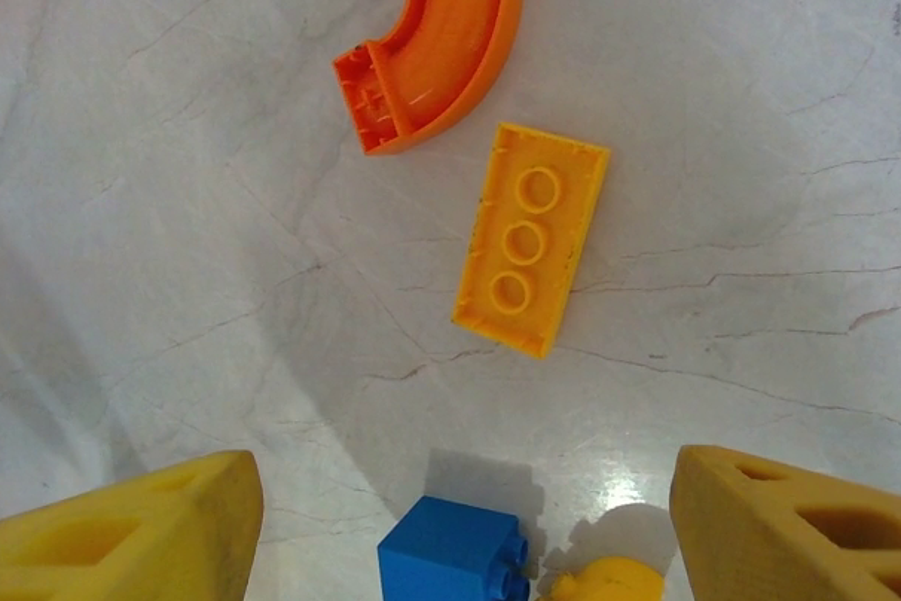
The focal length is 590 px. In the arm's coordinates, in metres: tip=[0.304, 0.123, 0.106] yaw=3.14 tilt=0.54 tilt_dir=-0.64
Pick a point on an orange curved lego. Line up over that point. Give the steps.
Orange curved lego: pixel (433, 30)
Where the gripper would land: (599, 331)
Error right in the picture: about -0.047 m
Error up in the picture: about 0.091 m
Picture right, in the arm's axes = (cos(yaw), sin(yaw)) = (cos(3.14), sin(3.14)) = (-1.000, 0.002)
Picture up, in the arm's axes = (-sin(yaw), cos(yaw)) = (-0.002, -1.000)
Move = error right * picture right + error up * picture up = -0.047 * (-1.000, 0.002) + 0.091 * (-0.002, -1.000) = (0.047, -0.091) m
New position = tip + move = (0.304, 0.123) + (0.047, -0.091) = (0.351, 0.032) m
Distance to move = sqrt(0.047^2 + (-0.091)^2) = 0.102 m
Lined up before the move (within 0.02 m)? 0.102 >= 0.02, so no
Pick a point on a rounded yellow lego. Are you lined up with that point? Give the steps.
Rounded yellow lego: pixel (605, 589)
Where the gripper would land: (599, 331)
Error right in the picture: about 0.007 m
Error up in the picture: about -0.077 m
Picture right, in the arm's axes = (cos(yaw), sin(yaw)) = (cos(3.14), sin(3.14)) = (-1.000, 0.002)
Picture up, in the arm's axes = (-sin(yaw), cos(yaw)) = (-0.002, -1.000)
Move = error right * picture right + error up * picture up = 0.007 * (-1.000, 0.002) + (-0.077) * (-0.002, -1.000) = (-0.007, 0.077) m
New position = tip + move = (0.304, 0.123) + (-0.007, 0.077) = (0.297, 0.200) m
Distance to move = sqrt((-0.007)^2 + 0.077^2) = 0.077 m
Lined up (within 0.02 m)? 0.077 >= 0.02, so no
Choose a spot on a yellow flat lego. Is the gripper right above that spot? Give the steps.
Yellow flat lego: pixel (530, 240)
Where the gripper would land: (599, 331)
Error right in the picture: about -0.019 m
Error up in the picture: about 0.029 m
Picture right, in the arm's axes = (cos(yaw), sin(yaw)) = (cos(3.14), sin(3.14)) = (-1.000, 0.002)
Picture up, in the arm's axes = (-sin(yaw), cos(yaw)) = (-0.002, -1.000)
Move = error right * picture right + error up * picture up = -0.019 * (-1.000, 0.002) + 0.029 * (-0.002, -1.000) = (0.019, -0.029) m
New position = tip + move = (0.304, 0.123) + (0.019, -0.029) = (0.323, 0.094) m
Distance to move = sqrt(0.019^2 + (-0.029)^2) = 0.035 m
Lined up (within 0.02 m)? 0.035 >= 0.02, so no
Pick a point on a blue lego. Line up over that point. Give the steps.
Blue lego: pixel (457, 563)
Where the gripper would land: (599, 331)
Error right in the picture: about -0.037 m
Error up in the picture: about -0.072 m
Picture right, in the arm's axes = (cos(yaw), sin(yaw)) = (cos(3.14), sin(3.14)) = (-1.000, 0.002)
Picture up, in the arm's axes = (-sin(yaw), cos(yaw)) = (-0.002, -1.000)
Move = error right * picture right + error up * picture up = -0.037 * (-1.000, 0.002) + (-0.072) * (-0.002, -1.000) = (0.037, 0.072) m
New position = tip + move = (0.304, 0.123) + (0.037, 0.072) = (0.341, 0.195) m
Distance to move = sqrt(0.037^2 + 0.072^2) = 0.081 m
Lined up before the move (within 0.02 m)? 0.081 >= 0.02, so no
